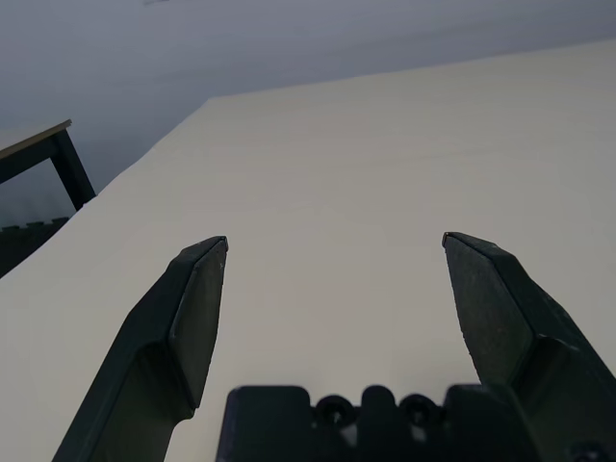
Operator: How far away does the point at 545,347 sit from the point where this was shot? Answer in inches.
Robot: 2.9 inches
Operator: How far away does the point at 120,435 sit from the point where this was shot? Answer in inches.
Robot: 2.6 inches
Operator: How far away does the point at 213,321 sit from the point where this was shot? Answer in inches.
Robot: 4.1 inches
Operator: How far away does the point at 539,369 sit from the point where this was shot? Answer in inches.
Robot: 3.0 inches
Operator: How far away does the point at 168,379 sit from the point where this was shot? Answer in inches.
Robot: 3.2 inches
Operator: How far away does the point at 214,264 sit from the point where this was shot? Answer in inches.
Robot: 4.3 inches
